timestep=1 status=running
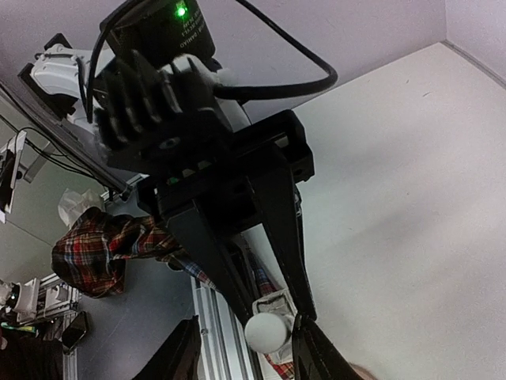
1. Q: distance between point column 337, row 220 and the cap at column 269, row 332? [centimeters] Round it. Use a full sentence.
Going straight from point column 337, row 220 to the cap at column 269, row 332 covers 38 centimeters.
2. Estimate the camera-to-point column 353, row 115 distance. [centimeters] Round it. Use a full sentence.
The range from the camera to point column 353, row 115 is 55 centimeters.
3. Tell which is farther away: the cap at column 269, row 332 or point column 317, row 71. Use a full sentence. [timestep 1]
Of the cap at column 269, row 332 and point column 317, row 71, the more remote from the camera is point column 317, row 71.
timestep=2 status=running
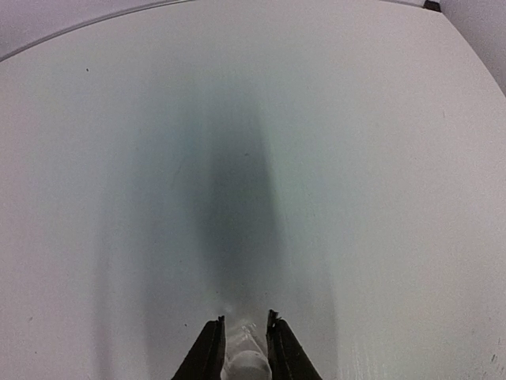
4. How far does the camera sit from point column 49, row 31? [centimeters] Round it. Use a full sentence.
Point column 49, row 31 has a depth from the camera of 28 centimeters.
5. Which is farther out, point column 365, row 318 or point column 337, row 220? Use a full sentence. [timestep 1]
Of point column 365, row 318 and point column 337, row 220, the one sitting further away is point column 337, row 220.
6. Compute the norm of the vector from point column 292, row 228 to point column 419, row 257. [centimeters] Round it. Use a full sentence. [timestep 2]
Between point column 292, row 228 and point column 419, row 257, the distance is 9 centimeters.
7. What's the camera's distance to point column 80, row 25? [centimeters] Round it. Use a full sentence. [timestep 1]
The range from the camera to point column 80, row 25 is 41 centimeters.
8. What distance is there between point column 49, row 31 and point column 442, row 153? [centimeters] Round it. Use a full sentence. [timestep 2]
The 3D distance between point column 49, row 31 and point column 442, row 153 comes to 50 centimeters.
